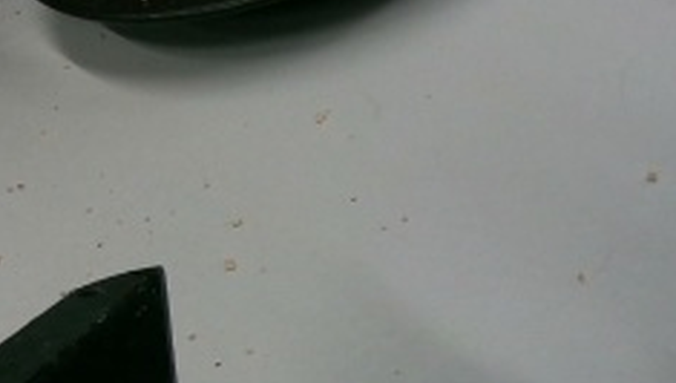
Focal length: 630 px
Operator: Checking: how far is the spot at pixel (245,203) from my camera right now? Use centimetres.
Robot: About 17.0 centimetres.
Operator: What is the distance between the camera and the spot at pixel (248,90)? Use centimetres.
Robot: About 20.0 centimetres.
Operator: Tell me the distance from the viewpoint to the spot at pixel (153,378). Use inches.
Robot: About 3.4 inches.
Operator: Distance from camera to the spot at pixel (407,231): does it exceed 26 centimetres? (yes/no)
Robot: No.
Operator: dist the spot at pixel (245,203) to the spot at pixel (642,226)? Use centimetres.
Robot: About 9.9 centimetres.
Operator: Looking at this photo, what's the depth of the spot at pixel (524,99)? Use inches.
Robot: About 6.4 inches.
